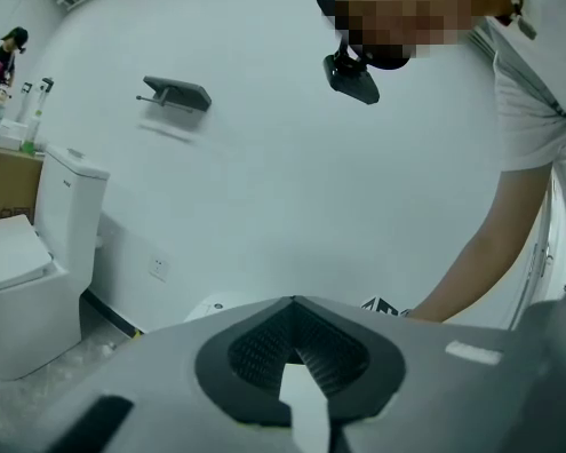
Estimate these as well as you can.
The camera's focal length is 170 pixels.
Between the spot at pixel (379,303) and the spot at pixel (357,137), what's closest to the camera? Tell me briefly. -> The spot at pixel (379,303).
How far do you reckon the spot at pixel (357,137) is from the spot at pixel (141,316)? Tell me briefly. -> Around 114.4 cm.
depth of the spot at pixel (280,169)
Tell me briefly. -> Maybe 55.1 cm.
the camera and the spot at pixel (388,291) more than 100 cm apart? (Y/N) -> N
Guess how far the spot at pixel (226,299) is from the lens. Tell me briefly. -> Somewhere near 46.9 cm.
